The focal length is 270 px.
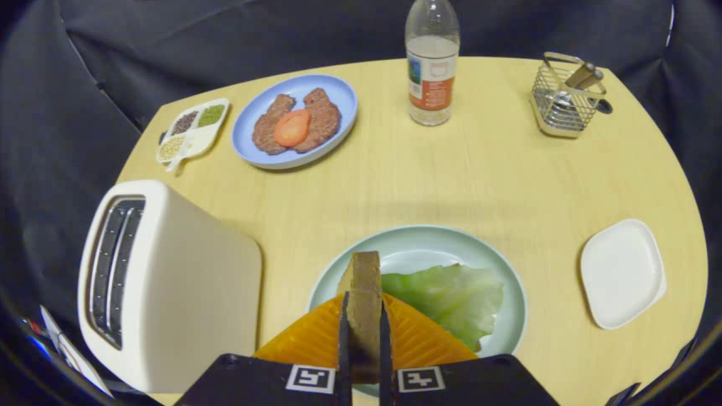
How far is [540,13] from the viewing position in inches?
14.66

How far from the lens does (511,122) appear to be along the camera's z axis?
0.346 m

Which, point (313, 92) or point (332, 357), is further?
point (313, 92)

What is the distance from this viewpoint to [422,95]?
0.312 meters

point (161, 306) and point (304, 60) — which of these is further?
point (304, 60)

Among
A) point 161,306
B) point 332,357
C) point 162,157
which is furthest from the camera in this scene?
point 162,157

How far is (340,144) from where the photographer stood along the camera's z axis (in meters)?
0.375

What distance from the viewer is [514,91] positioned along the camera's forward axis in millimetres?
376

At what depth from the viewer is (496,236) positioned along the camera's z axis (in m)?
0.270

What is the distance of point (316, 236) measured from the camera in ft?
1.005

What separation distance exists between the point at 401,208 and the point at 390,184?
0.129ft

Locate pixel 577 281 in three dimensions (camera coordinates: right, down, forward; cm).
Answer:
(23.8, 11.0, 21.7)

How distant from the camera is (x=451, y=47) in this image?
24.0 centimetres

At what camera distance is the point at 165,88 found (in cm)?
56.4

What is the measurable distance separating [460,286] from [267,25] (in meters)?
0.667

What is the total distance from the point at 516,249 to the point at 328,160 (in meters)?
0.270

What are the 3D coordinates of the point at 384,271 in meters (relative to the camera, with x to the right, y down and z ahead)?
(0.023, 0.079, 0.263)

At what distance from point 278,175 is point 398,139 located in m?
0.176

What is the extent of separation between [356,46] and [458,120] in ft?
1.173

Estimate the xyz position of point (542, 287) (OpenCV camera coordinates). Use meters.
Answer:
(0.189, 0.109, 0.227)

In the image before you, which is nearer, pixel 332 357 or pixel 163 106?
pixel 332 357

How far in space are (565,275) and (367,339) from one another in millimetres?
255

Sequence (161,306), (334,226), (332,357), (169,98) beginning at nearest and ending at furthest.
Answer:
(332,357) → (161,306) → (334,226) → (169,98)
